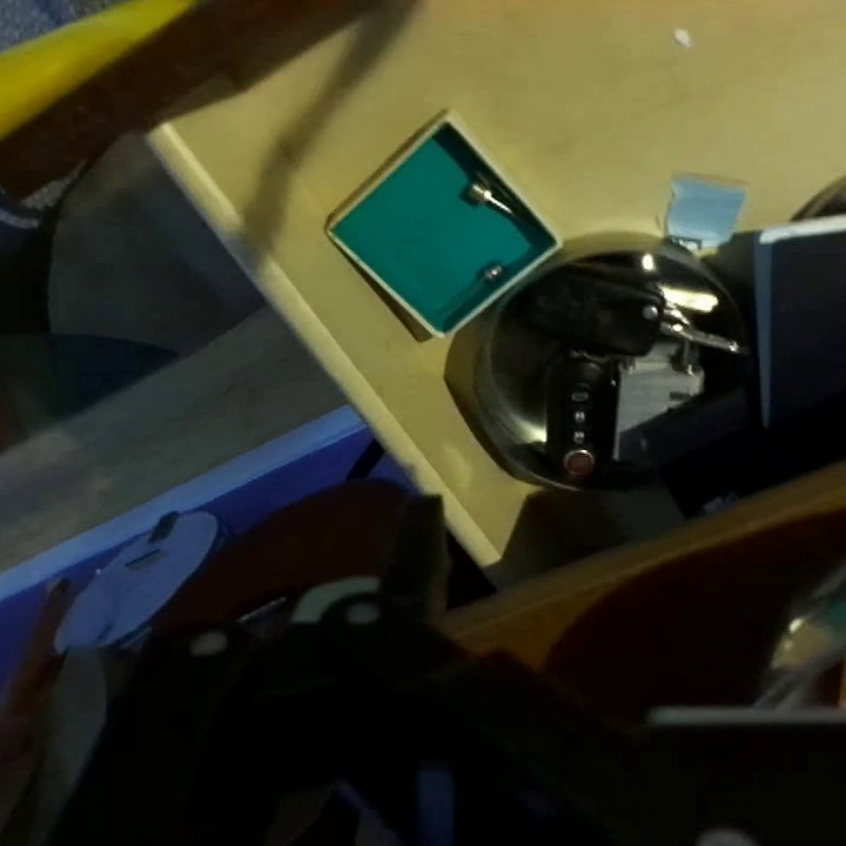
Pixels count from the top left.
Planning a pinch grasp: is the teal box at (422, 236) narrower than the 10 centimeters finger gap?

Yes

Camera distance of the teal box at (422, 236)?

38 centimeters, roughly.

